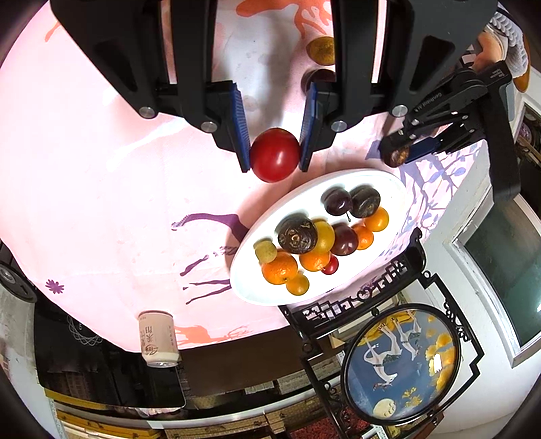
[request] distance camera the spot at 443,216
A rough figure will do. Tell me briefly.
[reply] It's about 102 cm away.
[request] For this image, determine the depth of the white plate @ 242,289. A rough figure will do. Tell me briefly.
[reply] The depth is 25 cm.
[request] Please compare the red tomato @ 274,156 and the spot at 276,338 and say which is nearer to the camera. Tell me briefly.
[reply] The red tomato @ 274,156 sits closer.
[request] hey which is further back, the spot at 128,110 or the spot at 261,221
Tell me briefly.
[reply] the spot at 261,221
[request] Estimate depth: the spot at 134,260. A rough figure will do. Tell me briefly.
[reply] Around 19 cm.
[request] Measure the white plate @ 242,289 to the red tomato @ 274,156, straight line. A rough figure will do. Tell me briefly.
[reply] Around 19 cm, point to point.
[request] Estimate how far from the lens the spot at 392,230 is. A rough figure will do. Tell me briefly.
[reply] Approximately 29 cm.
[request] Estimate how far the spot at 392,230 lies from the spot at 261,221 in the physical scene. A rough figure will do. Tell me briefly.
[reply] The distance is about 23 cm.
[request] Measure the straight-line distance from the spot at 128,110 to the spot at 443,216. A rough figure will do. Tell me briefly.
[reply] Somewhere around 151 cm.
